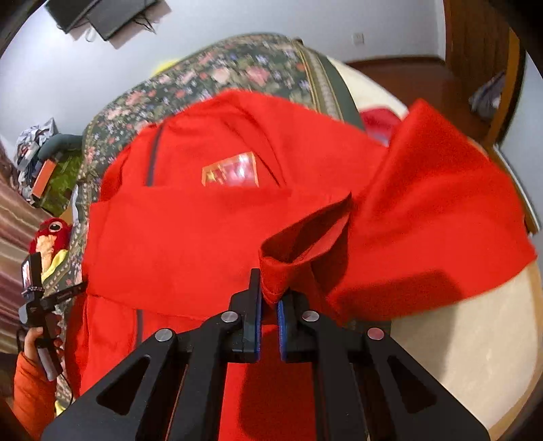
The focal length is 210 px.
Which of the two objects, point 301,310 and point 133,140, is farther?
point 133,140

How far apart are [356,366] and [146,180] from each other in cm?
28.6

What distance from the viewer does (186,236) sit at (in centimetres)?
17.4

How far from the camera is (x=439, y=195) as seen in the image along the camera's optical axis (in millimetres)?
117

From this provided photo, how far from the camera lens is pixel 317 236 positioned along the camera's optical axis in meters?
0.134

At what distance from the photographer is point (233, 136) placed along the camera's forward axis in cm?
21.3

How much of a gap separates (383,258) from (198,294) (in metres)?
0.137

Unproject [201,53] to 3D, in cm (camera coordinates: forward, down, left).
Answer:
(43.9, -50.2, 18.7)

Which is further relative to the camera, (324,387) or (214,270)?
(214,270)

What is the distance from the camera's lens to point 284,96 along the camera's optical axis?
30.7 cm

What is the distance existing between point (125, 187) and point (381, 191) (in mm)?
315

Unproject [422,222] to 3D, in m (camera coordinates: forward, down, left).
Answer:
(0.121, -0.001, -0.114)

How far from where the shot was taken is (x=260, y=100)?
229mm

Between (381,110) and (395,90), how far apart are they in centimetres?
111.7

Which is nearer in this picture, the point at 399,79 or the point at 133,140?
the point at 133,140

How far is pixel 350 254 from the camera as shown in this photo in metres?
0.134

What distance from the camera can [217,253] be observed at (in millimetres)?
156
